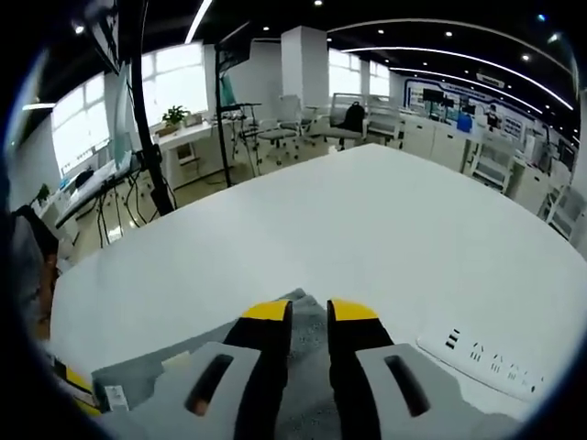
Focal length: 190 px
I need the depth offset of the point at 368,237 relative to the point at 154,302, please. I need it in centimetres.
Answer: about 9.9 cm
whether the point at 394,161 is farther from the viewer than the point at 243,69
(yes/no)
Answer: no
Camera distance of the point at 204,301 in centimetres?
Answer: about 19.2 cm
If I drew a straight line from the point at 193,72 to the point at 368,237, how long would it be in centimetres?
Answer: about 465.3 cm
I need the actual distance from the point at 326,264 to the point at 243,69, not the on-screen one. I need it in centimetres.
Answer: about 471.5 cm
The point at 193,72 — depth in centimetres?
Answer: about 280.1 cm
